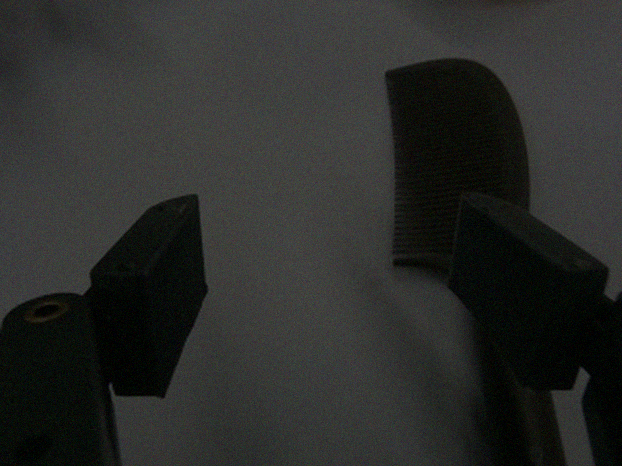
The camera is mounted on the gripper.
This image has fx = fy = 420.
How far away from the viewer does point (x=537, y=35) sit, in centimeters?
20 centimeters
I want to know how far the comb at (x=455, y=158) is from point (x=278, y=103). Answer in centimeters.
9 centimeters
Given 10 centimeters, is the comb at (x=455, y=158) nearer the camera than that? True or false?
False
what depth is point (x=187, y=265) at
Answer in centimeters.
9 centimeters
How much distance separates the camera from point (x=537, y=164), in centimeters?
17 centimeters
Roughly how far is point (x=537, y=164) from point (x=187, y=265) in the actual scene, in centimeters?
15 centimeters
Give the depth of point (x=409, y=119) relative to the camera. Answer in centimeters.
19 centimeters
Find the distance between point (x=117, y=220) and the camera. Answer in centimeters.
21 centimeters
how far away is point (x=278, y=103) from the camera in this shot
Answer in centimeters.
22 centimeters
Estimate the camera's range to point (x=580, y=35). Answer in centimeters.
20 centimeters
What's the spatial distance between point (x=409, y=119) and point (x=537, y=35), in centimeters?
7 centimeters
